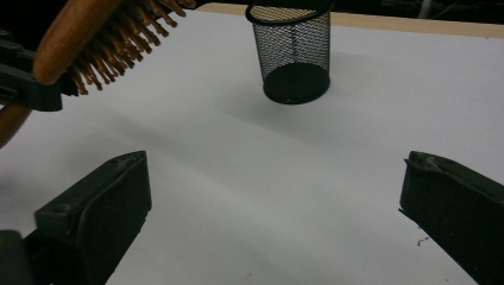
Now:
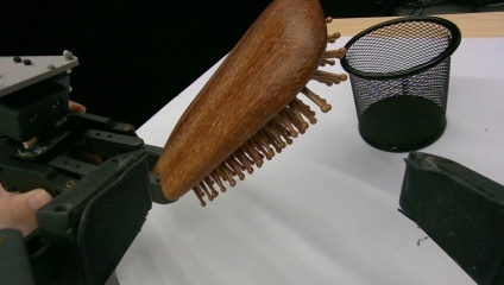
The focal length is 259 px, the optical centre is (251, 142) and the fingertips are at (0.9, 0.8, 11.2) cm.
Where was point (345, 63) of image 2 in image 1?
[249, 13]
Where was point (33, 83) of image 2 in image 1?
out of view
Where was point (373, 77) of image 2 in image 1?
[269, 24]
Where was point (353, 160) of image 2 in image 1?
[256, 111]
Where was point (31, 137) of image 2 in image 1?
out of view
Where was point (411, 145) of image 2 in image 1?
[303, 97]
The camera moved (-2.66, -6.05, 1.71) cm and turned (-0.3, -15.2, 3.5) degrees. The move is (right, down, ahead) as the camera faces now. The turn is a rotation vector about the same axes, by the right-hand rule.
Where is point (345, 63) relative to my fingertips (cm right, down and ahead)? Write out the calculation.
Match in image 1: (249, 13)
Lens distortion: small
Corrected for the turn = (249, 13) rotated by (0.3, 15.2, -3.5) degrees = (311, 6)
Shift in y = 6 - 63 = -57 px
Pixels from centre = 6 - 142 = -136 px
Depth = (focal length × move down - pixels from centre × move ahead) / shift = (259 × (-6.05) - (-136) × 1.71) / (-57) = (-1566.95 - (-232.56)) / (-57) = -1334.39 / (-57) = 23.4 cm
Right of the camera = (x - centre x) × depth / focal length = (345 - 251) × 23.4 / 259 = 8.5 cm
Down from the camera = (y - centre y) × depth / focal length = (63 - 142) × 23.4 / 259 = -7.1 cm
Offset = (right, down, depth) - fingertips = (8.5, -7.1, 23.4) - (0.9, 0.8, 11.2) = (7.6, -7.9, 12.2) cm
Would closing now pinch that exact spot? no
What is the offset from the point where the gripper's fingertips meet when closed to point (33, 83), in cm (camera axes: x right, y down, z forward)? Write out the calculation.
Match in image 1: out of view, so can't triangulate
Depth ≈ 17.3 cm
Right of the camera ≈ -14.7 cm
Down from the camera ≈ -4.0 cm
Offset = (right, down, depth) - fingertips = (-14.7, -4.0, 17.3) - (0.9, 0.8, 11.2) = (-15.6, -4.8, 6.1) cm
Would closing now pinch that exact spot? no
